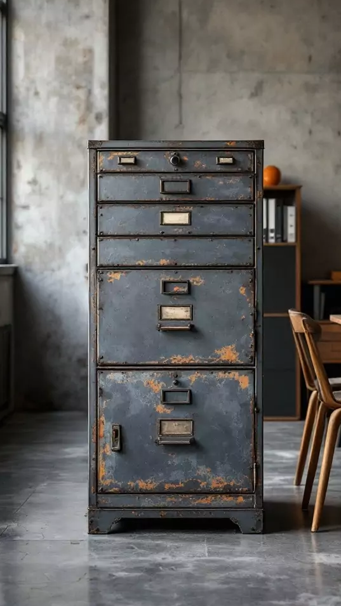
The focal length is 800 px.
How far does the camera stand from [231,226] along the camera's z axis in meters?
3.10

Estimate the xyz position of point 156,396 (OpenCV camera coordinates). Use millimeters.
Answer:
(-54, 361, 3114)

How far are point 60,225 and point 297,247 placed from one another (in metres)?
1.78

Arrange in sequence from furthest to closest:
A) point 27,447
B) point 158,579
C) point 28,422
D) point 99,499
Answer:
point 28,422 → point 27,447 → point 99,499 → point 158,579

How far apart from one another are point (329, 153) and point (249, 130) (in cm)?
66

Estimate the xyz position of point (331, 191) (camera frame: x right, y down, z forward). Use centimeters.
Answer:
(127, -88, 635)

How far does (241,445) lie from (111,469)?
51 cm

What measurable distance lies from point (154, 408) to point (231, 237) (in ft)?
2.38

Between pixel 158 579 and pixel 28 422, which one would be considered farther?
pixel 28 422

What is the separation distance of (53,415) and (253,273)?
3.25 metres

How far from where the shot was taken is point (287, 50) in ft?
20.8

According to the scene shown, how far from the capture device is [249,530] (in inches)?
122

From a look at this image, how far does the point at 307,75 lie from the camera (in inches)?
249

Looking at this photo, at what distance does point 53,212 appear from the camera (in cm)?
607

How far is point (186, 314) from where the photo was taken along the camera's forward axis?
3.11 meters

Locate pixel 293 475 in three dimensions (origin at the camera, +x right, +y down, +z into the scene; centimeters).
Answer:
(63, 88, 412)

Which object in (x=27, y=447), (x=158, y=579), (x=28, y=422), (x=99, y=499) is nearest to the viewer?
(x=158, y=579)

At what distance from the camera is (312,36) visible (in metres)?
6.33

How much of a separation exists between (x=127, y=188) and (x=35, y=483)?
1.64 metres

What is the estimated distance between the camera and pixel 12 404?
6031 millimetres

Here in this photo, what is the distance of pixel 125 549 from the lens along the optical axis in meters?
2.94

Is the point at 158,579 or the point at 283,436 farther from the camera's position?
the point at 283,436

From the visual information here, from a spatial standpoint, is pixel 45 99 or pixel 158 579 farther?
pixel 45 99
